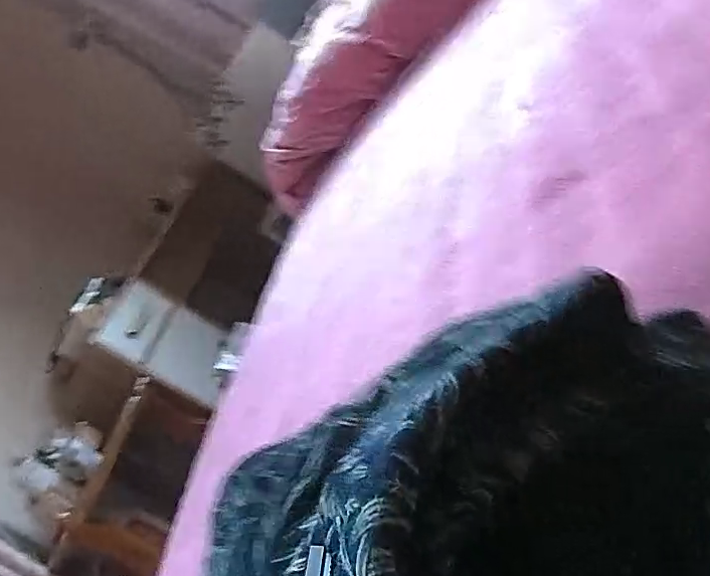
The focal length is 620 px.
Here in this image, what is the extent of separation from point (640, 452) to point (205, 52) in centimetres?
214.8

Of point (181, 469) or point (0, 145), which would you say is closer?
point (181, 469)

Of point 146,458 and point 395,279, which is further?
point 146,458

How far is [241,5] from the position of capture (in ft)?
6.21

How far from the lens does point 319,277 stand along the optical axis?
0.70 m

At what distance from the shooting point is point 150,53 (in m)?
2.09

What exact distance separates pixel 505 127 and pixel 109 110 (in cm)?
217.0

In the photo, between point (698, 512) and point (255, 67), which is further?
point (255, 67)

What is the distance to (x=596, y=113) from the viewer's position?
0.33m

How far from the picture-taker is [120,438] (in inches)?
59.36

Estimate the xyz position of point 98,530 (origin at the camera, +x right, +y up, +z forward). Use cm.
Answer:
(-64.2, -57.1, 135.5)

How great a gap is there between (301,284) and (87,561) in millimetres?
1276

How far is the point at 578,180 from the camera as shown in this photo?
30.1 cm

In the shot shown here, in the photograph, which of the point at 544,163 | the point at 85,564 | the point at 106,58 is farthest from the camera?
the point at 106,58

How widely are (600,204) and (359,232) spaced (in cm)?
38.9

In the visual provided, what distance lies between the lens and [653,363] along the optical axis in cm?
14.3

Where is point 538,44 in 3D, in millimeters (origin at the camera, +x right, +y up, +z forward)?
(157, 221, 506)

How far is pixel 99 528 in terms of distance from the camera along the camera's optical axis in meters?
1.36

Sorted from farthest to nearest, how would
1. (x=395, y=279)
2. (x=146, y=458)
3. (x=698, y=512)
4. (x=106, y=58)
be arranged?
1. (x=106, y=58)
2. (x=146, y=458)
3. (x=395, y=279)
4. (x=698, y=512)

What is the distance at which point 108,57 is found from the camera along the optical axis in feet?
6.95

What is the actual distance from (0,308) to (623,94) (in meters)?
2.18

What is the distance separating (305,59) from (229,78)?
0.81 meters

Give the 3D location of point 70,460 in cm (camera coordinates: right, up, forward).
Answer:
(-81.0, -45.8, 158.3)
